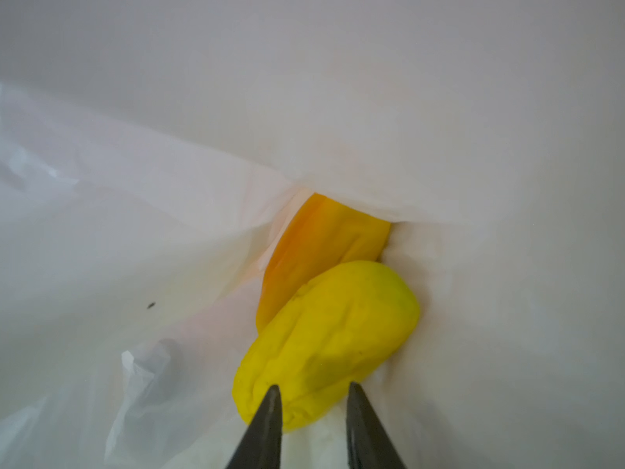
the point at (495, 453) to the orange-yellow fruit @ (323, 251) dist - 10 cm
the yellow fruit @ (332, 337) camera range - 11 cm
depth of the orange-yellow fruit @ (323, 251) - 14 cm
the point at (495, 453) observed depth - 7 cm
depth difference (the point at (606, 78) farther than the point at (375, 454)) - 3 cm
est. distance the yellow fruit @ (332, 337) to the point at (606, 78) - 13 cm
the point at (288, 283) z-depth - 14 cm
viewer distance to the point at (333, 310) - 11 cm
